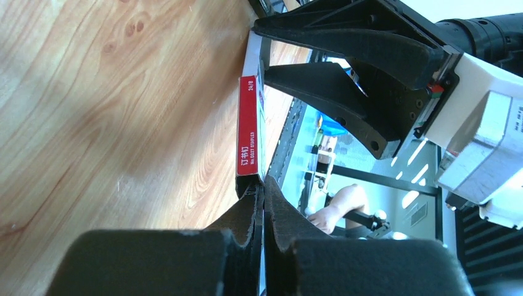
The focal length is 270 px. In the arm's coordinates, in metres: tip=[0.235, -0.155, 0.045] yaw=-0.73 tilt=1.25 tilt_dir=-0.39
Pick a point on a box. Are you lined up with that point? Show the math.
Box: at (251, 169)
Where the gripper would land, going straight down: (194, 165)
Error right in the image ≈ -0.020 m (as if seen from straight overhead; perspective puts the point's pixel right of the landing spot)
Error up in the image ≈ 0.022 m
Image right, in the arm's axes = (cos(yaw), sin(yaw)) = (cos(-0.73), sin(-0.73)) = (0.745, -0.667)
Image up, in the arm's axes = (-sin(yaw), cos(yaw)) = (0.667, 0.745)
Move = error right * image right + error up * image up = -0.020 * (0.745, -0.667) + 0.022 * (0.667, 0.745) = (0.000, 0.030) m
Goal = tip + move = (0.235, -0.155) + (0.000, 0.030) = (0.235, -0.125) m
Length of the move = sqrt(0.000^2 + 0.030^2) = 0.030 m
Lined up (within 0.02 m)? 0.030 >= 0.02, so no
